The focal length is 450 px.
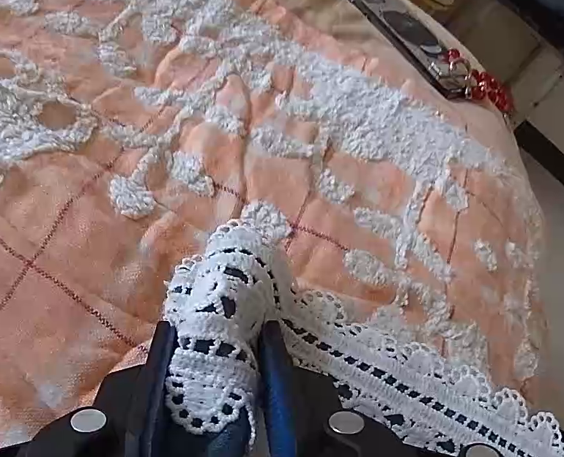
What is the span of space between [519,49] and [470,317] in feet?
4.25

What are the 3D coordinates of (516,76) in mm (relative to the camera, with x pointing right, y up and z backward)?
(743, 462, -1212)

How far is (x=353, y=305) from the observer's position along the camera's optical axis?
0.530 feet

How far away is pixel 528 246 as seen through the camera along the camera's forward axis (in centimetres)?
24.7

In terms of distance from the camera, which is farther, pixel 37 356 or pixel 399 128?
pixel 399 128

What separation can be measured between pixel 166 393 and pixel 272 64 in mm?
189

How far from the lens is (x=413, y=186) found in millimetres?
218

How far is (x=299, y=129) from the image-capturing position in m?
0.21

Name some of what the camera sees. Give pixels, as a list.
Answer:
- lace hem (229, 303)

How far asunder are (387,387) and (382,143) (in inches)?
5.32

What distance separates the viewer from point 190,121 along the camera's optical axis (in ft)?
0.61

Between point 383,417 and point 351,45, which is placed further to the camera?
point 351,45

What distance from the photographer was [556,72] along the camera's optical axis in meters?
1.08

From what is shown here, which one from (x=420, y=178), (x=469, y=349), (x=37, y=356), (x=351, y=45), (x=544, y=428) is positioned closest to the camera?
(x=37, y=356)

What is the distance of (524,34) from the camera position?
3.665ft

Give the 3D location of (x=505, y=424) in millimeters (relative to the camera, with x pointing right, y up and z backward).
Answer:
(80, -66, -132)

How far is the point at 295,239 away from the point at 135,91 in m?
0.09

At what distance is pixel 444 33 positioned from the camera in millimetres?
404
